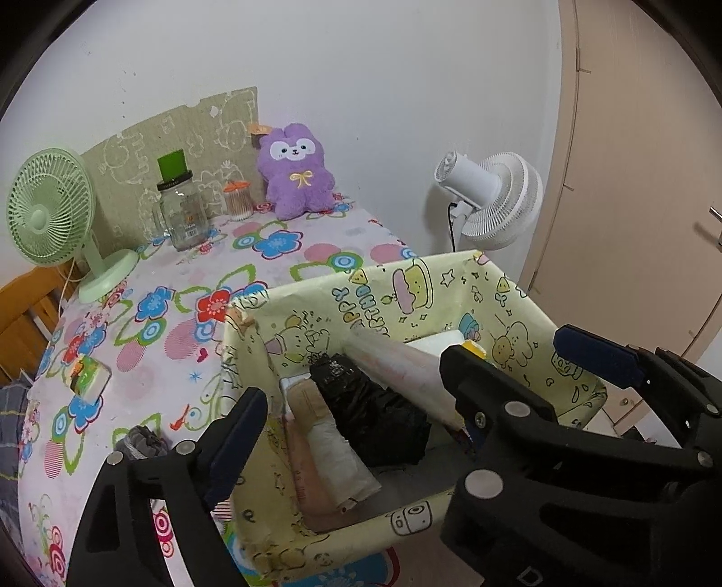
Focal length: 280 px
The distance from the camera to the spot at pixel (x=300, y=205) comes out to 48.1 cm.
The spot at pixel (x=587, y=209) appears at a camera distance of 72.4 cm.
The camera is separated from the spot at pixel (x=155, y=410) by 20.8 cm.
